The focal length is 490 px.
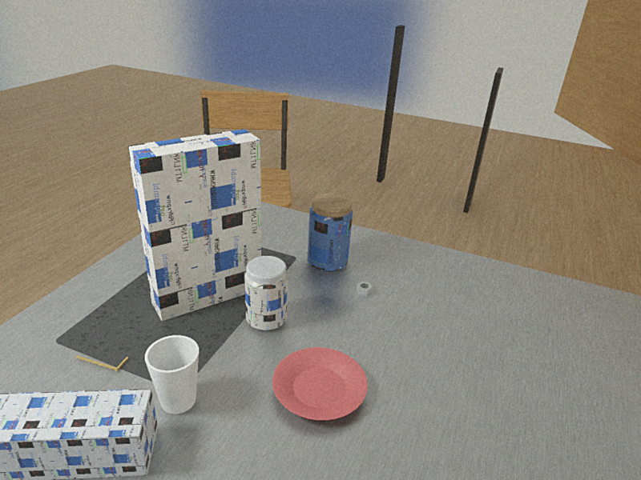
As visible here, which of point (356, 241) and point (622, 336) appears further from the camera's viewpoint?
point (356, 241)

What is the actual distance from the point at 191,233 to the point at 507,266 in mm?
663

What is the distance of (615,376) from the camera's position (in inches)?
31.12

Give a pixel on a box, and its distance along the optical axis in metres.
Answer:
(198,217), 0.785 metres

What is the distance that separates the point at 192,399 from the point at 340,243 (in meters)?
0.41

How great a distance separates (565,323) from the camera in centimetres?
89.8

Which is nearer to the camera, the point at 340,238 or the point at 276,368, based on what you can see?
the point at 276,368

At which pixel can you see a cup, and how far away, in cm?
(175, 382), 63.9 cm

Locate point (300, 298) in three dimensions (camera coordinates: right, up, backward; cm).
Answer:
(-3.8, -11.0, -91.7)

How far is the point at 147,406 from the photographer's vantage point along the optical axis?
23.65 inches

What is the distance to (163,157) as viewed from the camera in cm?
70.7

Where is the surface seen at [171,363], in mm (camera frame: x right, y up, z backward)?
(-210, -175, -697)

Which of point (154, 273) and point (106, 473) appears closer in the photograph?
point (106, 473)

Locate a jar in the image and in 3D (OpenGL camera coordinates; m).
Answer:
(329, 232), at (0.018, 0.015, -0.944)

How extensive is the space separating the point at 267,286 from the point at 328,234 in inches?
8.22

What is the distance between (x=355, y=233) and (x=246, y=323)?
389 mm

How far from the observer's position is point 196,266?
0.83 m

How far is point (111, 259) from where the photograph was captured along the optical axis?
99.2cm

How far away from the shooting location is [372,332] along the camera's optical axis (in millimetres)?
848

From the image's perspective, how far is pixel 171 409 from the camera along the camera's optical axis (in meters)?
0.67
